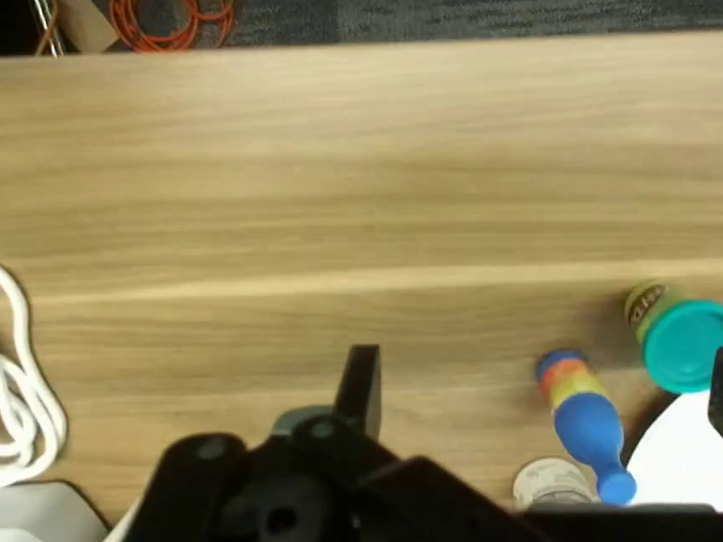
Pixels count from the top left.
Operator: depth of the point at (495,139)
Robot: 31.9 centimetres
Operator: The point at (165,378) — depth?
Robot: 38.1 centimetres
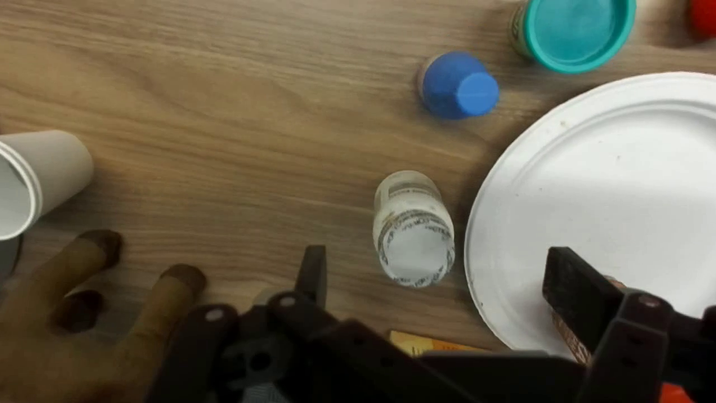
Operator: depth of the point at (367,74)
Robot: 26.4 centimetres
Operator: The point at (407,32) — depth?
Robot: 25.5 centimetres
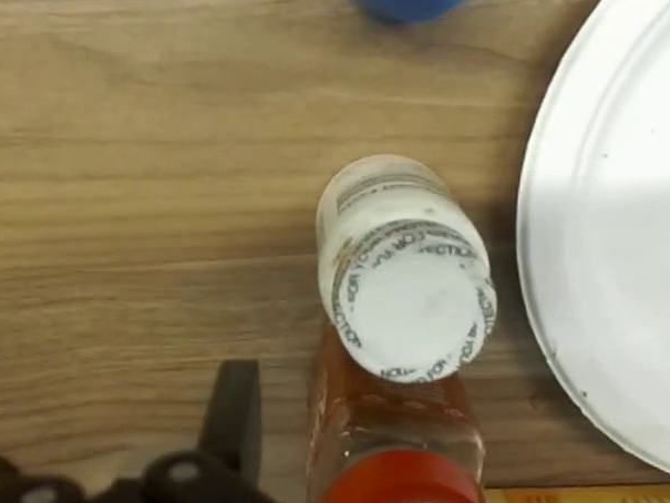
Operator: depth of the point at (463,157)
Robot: 27.0 centimetres
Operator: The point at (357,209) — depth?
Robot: 21.7 centimetres
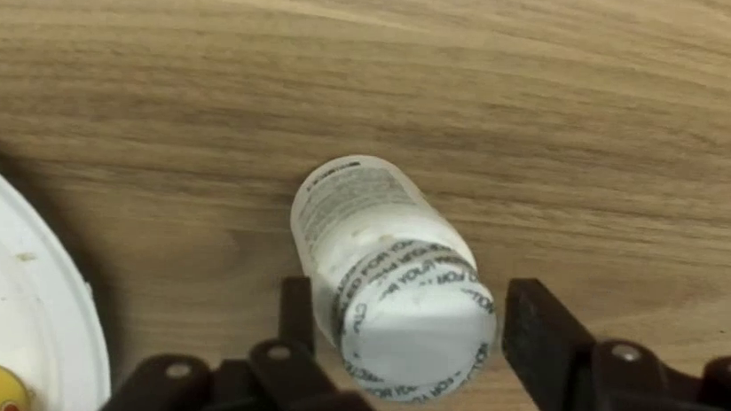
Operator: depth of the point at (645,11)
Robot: 23.4 centimetres
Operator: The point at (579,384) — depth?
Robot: 13.4 centimetres
